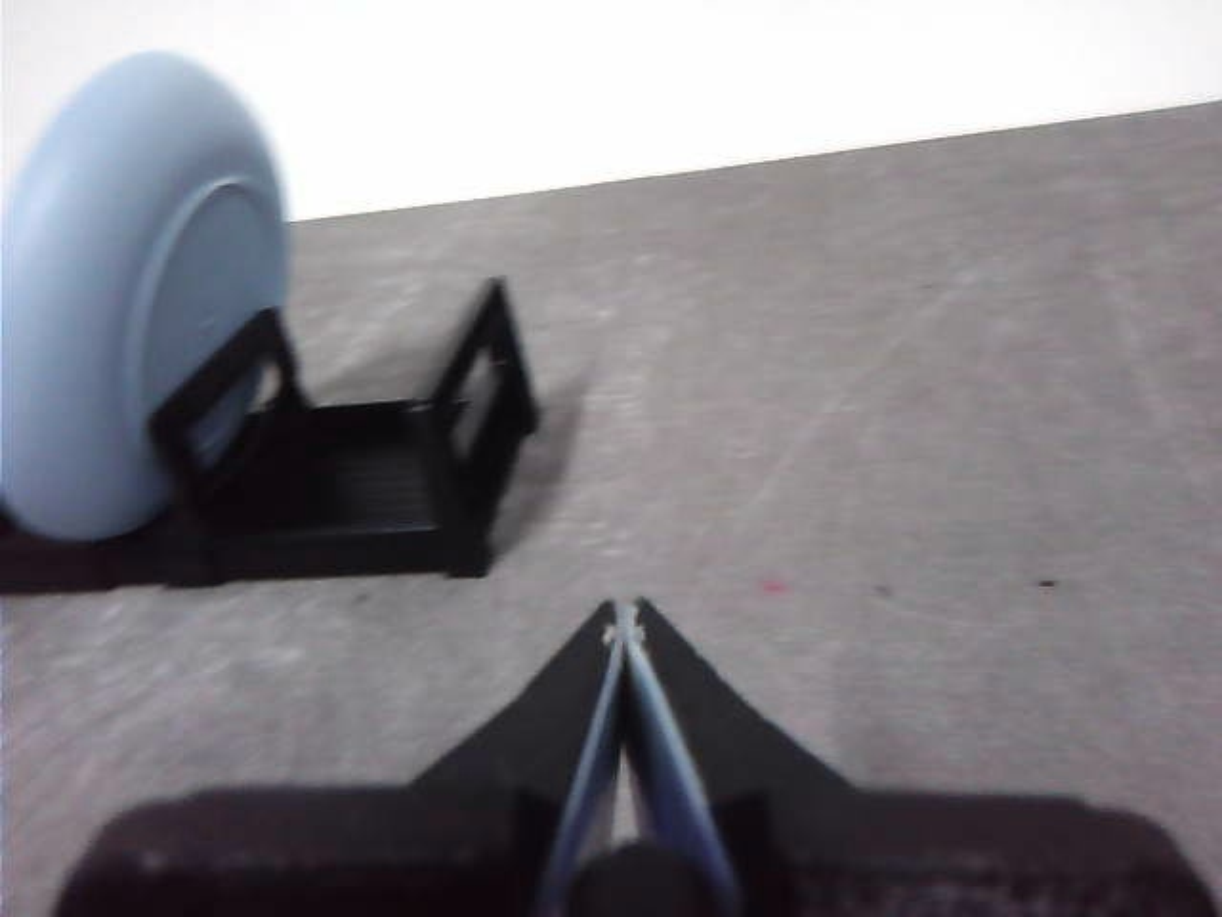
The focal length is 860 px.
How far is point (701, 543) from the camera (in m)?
0.33
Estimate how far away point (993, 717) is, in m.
0.25
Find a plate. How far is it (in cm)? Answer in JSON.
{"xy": [146, 247], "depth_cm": 28.5}
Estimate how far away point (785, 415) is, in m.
0.40
